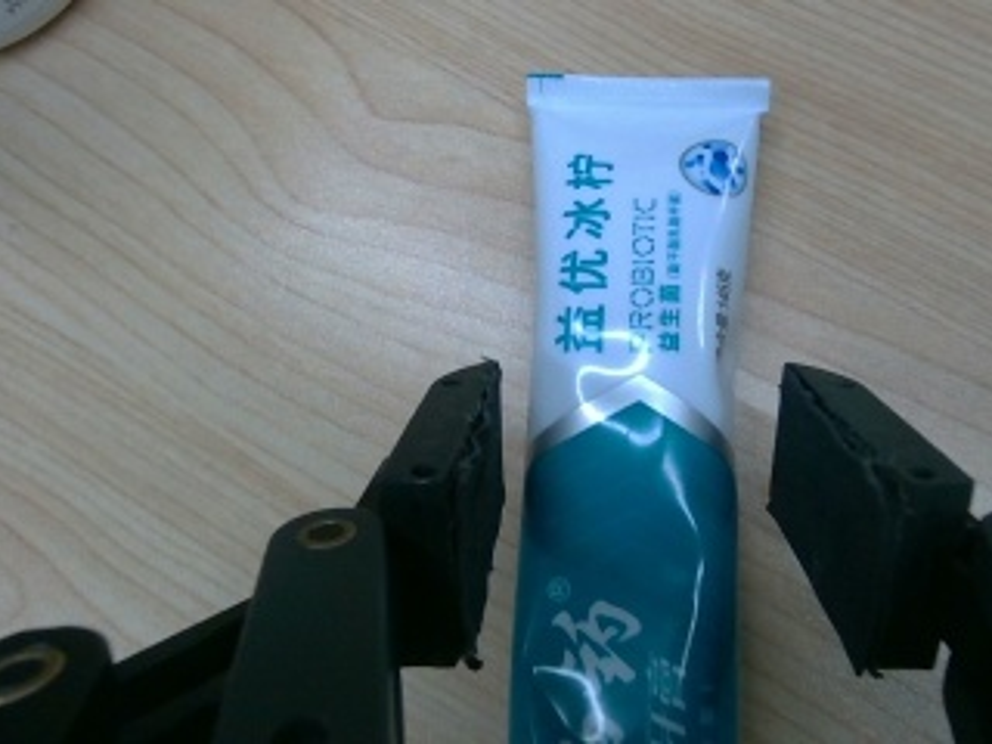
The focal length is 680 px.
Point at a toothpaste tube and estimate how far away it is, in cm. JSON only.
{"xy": [643, 141], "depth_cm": 12.2}
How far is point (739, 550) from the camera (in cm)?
11.7
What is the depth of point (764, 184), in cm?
13.2
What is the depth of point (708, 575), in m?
0.099
